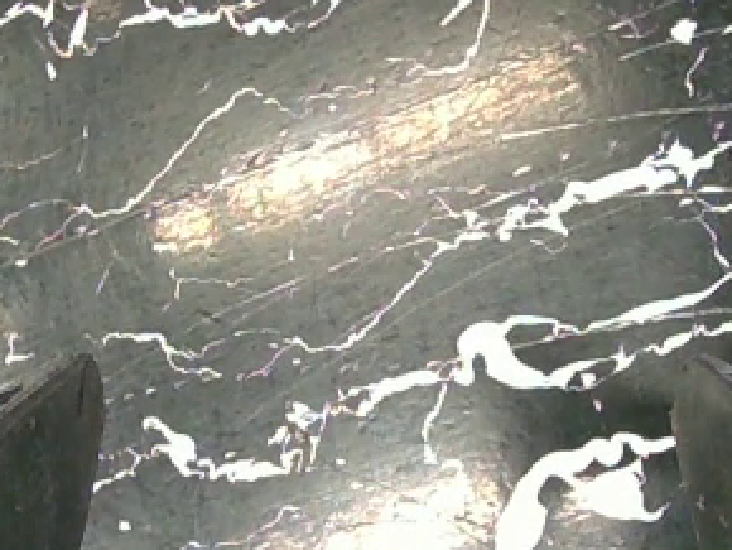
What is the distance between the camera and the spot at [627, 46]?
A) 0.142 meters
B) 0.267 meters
B)

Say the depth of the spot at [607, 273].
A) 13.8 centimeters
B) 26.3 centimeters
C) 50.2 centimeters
B)

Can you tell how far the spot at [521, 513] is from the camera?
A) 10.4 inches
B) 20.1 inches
A)

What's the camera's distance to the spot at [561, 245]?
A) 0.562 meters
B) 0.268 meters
B)

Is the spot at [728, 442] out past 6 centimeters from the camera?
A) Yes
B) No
A)

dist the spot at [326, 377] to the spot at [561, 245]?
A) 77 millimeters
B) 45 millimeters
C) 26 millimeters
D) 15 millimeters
A)

